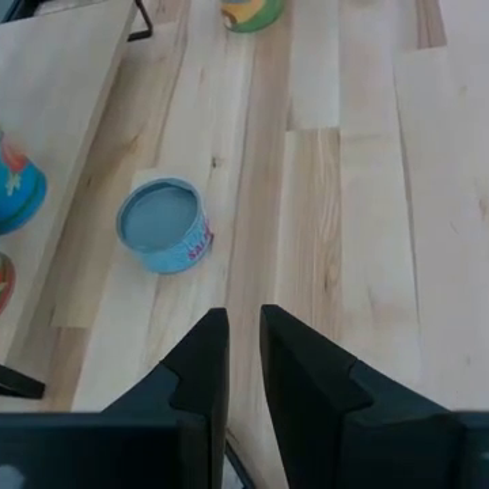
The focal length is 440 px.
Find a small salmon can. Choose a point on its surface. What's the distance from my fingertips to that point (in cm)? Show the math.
Where the fingertips would meet: at (241, 326), depth ≈ 11.0 cm
Small salmon can: at (162, 223), depth ≈ 32.6 cm
Ahead = object depth − fingertip depth = 32.6 − 11.0 = 21.6 cm
Right of the fingertips ≈ -3.9 cm
Down from the fingertips ≈ -3.8 cm
Distance = √(ahead² + right² + down²) = √(21.6² + (-3.9)² + (-3.8)²) = 22.3 cm
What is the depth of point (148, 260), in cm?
31.7
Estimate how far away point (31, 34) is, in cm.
48.1
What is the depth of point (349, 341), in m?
0.272
